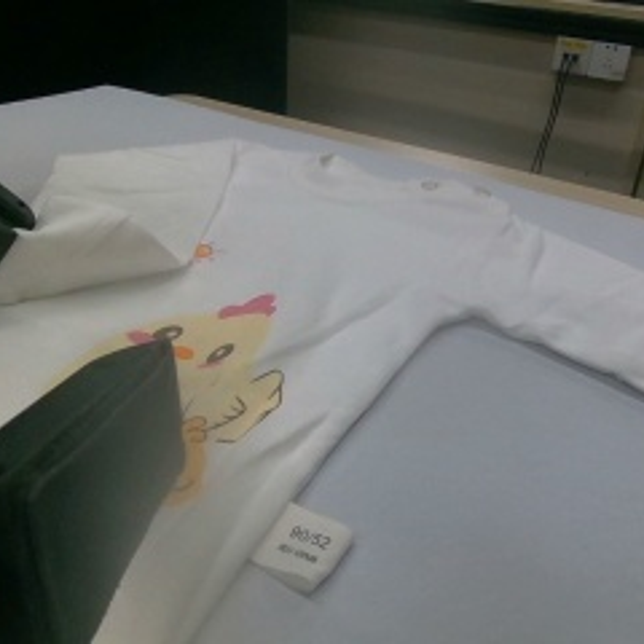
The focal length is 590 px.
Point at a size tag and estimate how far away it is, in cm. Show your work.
Position in the image: (299, 546)
Edges: (282, 579), (324, 516)
Size in the image = sqrt((324 - 282)^2 + (579 - 516)^2) = 76 px
Physical size ≈ 2.1 cm
Depth = focal length * physical size / size in the image = 590 * 2.1 / 76 = 16.3 cm
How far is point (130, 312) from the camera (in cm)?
26.2
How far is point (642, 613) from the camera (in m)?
0.160
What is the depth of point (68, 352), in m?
0.236
